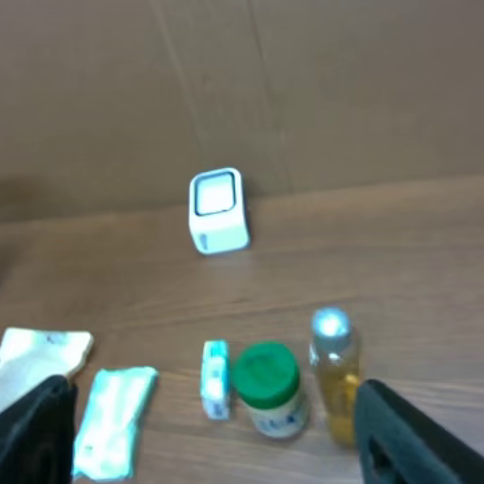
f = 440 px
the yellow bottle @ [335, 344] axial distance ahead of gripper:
21 centimeters
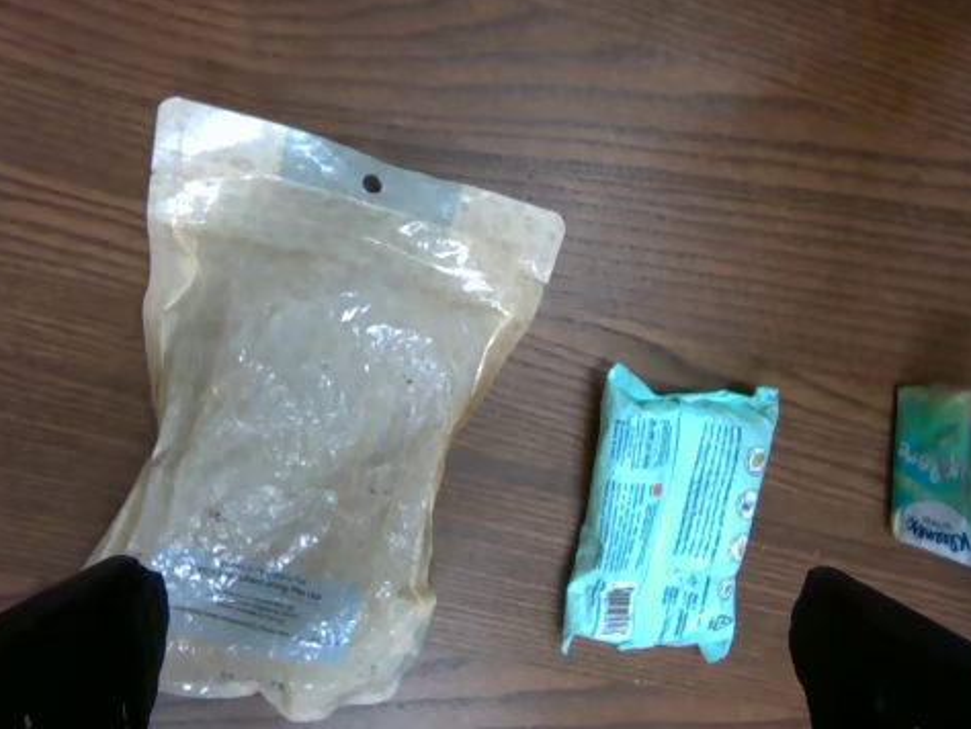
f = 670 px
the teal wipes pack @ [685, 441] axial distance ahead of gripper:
16 centimeters
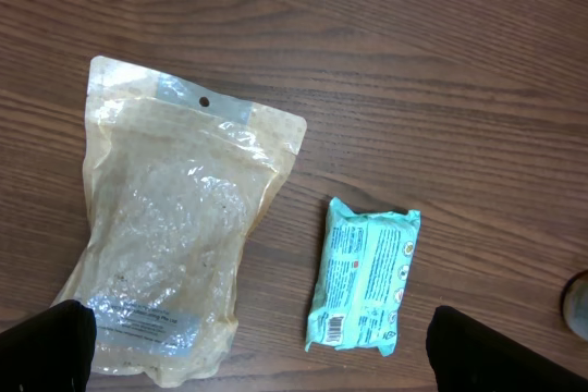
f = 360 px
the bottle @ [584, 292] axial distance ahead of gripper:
18 centimeters
